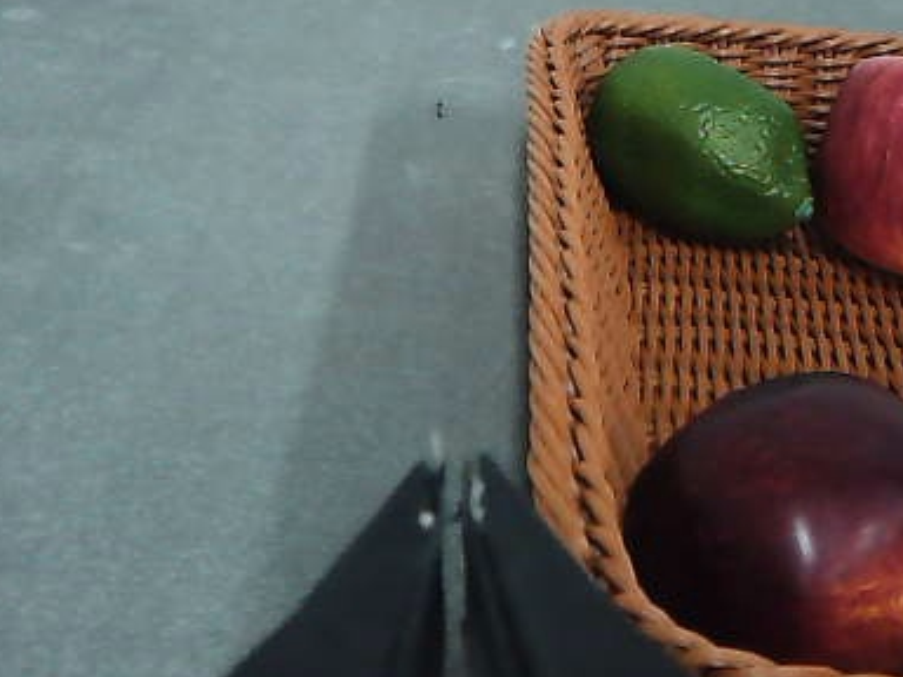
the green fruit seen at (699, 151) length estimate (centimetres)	8.1
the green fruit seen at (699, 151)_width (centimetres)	5.7
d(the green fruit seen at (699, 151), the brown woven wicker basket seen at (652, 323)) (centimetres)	5.9
